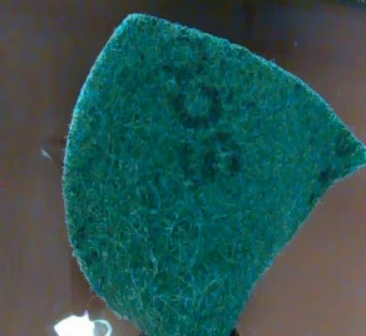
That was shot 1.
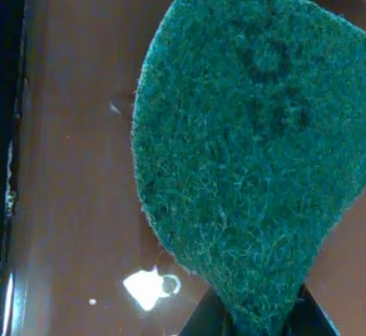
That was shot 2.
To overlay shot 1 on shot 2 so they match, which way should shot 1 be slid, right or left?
Right

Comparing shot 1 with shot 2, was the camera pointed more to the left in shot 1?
No

